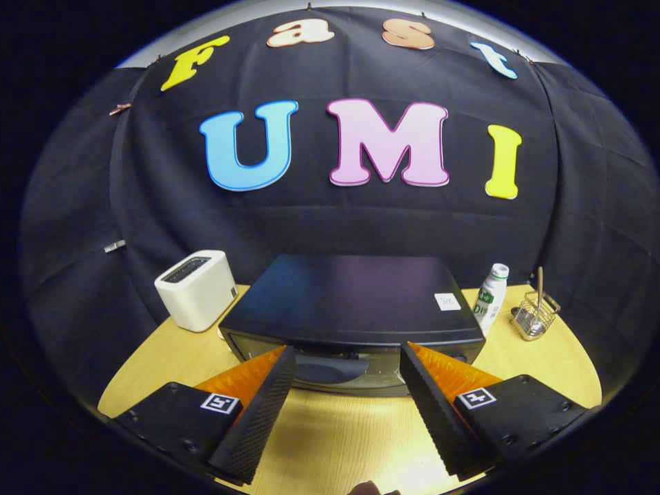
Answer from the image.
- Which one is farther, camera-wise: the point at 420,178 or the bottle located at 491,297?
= point at 420,178
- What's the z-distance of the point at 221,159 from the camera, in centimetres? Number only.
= 62.5
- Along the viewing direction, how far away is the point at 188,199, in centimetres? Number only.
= 68.0
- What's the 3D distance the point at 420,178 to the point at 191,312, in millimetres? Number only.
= 754
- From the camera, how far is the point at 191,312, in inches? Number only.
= 17.2
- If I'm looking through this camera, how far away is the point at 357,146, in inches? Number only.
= 23.4
